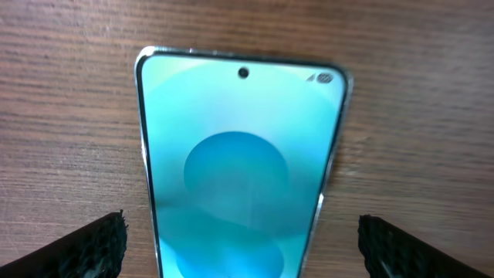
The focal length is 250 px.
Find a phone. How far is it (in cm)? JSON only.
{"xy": [242, 113], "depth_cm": 8.8}
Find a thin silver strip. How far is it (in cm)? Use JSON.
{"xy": [150, 50], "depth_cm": 8.5}
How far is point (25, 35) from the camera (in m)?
0.083
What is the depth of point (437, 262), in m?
0.061
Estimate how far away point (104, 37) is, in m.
0.084
